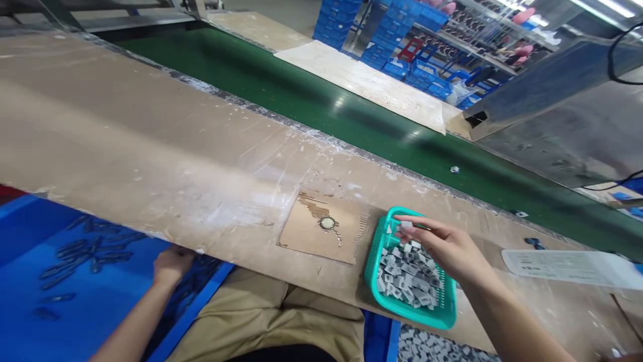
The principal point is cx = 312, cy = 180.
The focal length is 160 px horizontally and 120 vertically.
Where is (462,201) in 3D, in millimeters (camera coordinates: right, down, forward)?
(447, 83, 476)

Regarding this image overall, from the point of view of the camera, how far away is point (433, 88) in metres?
2.51

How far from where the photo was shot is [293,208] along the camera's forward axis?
319mm

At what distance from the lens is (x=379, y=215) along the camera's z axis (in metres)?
0.37

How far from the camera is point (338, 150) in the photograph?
1.434ft

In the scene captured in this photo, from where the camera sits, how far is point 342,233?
310 millimetres

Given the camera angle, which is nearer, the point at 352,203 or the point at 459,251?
the point at 459,251

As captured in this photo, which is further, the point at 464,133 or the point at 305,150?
the point at 464,133

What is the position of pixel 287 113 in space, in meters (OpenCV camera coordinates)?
(-0.072, -0.255, 0.458)

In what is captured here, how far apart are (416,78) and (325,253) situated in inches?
137.31

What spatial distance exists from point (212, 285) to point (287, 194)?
264mm

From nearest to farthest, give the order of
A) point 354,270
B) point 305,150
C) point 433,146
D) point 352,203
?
point 354,270 → point 352,203 → point 305,150 → point 433,146

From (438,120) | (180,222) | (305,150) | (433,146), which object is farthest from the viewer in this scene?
(438,120)

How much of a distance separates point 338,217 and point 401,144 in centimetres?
42.7

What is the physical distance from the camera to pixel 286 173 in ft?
1.18

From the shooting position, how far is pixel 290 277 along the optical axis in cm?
25.6

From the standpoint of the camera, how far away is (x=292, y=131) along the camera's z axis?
1.406 feet

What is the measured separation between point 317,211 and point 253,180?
15.7 cm

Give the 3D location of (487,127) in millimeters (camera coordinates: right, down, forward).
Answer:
(786, -319, 716)

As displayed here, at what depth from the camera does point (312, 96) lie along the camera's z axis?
1.764 feet

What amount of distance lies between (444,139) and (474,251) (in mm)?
668

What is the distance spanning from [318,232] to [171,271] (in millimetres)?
306
